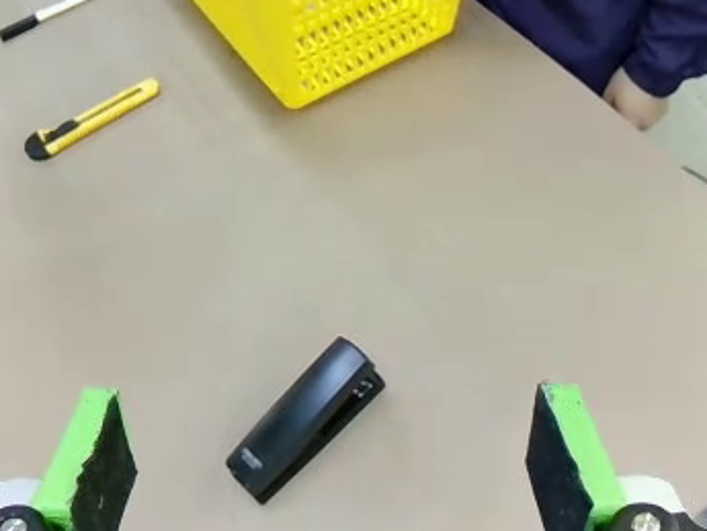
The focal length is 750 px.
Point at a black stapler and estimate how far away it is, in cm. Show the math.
Pixel: (341, 384)
Opposite edges: (241, 483), (367, 357)
Apparent size = sqrt((367 - 241)^2 + (483 - 357)^2) = 178 px
Real size ≈ 11.4 cm
Depth = focal length * real size / apparent size = 750 * 11.4 / 178 = 48.0 cm
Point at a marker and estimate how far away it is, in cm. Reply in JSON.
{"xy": [44, 15], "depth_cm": 82.7}
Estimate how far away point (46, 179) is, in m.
0.664
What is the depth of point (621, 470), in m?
0.436
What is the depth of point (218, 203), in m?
0.621
